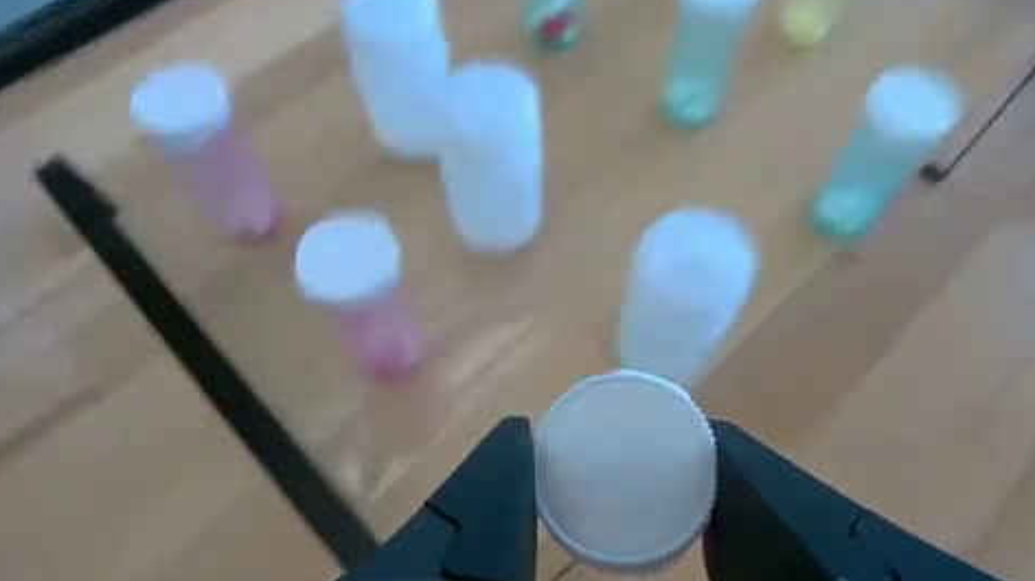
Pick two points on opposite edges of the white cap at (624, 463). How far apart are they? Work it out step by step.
Physical span ≈ 2.8 cm
Edges: (624, 369), (624, 573)
Span in pixels = 573 - 369 = 204 px
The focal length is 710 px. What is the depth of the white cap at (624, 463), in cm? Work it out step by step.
Depth = focal length · physical span / span in pixels = 710 · 2.8 / 204 = 9.7 cm
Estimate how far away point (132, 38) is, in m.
0.48
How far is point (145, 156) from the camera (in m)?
0.45
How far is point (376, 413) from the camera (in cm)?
23.2
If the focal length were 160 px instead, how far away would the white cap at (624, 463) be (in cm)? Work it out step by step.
Depth = focal length · physical span / span in pixels = 160 · 2.8 / 204 = 2.2 cm
